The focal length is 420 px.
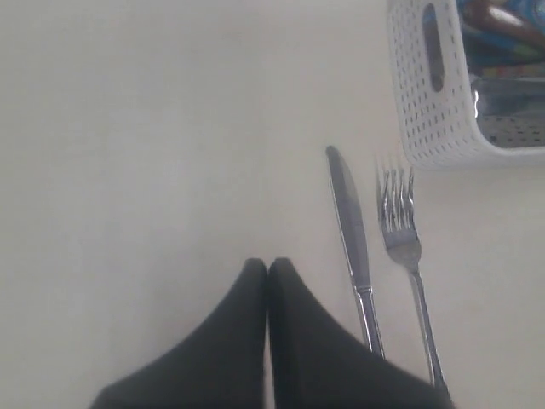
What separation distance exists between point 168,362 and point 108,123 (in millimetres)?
236

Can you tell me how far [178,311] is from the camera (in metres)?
0.26

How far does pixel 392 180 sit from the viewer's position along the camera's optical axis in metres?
0.30

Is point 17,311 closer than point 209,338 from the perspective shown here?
No

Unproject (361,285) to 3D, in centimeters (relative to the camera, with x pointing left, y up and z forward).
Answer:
(-6.1, -6.7, 28.2)

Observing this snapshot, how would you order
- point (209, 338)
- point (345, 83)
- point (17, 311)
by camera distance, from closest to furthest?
point (209, 338) < point (17, 311) < point (345, 83)

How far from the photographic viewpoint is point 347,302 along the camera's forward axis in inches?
10.97

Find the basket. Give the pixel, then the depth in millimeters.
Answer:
(444, 102), 243 millimeters

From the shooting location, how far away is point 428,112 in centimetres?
26.1

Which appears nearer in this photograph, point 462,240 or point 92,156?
point 92,156

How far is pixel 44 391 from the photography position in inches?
9.50

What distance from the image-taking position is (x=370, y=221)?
0.953ft

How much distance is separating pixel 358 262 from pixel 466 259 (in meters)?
0.08

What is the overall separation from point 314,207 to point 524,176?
0.16 metres

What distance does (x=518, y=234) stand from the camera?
0.30 meters

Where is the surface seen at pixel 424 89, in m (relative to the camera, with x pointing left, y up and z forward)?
(-0.096, 0.060, 0.265)

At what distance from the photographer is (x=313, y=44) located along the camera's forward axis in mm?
306

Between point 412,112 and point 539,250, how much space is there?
13.9cm
